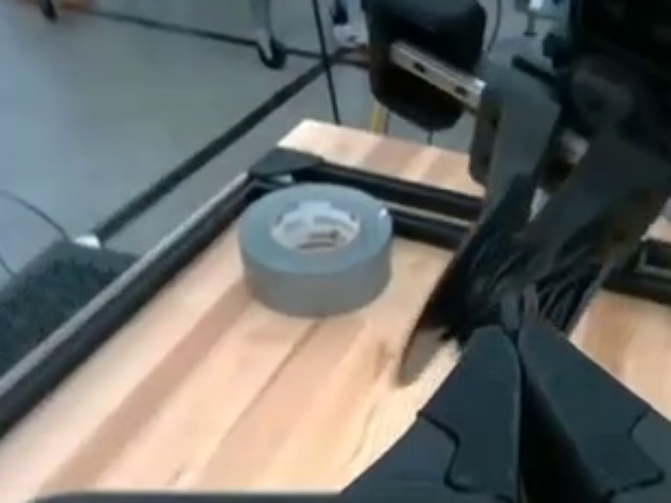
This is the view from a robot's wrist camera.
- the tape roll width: 0.12 m
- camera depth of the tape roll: 0.63 m
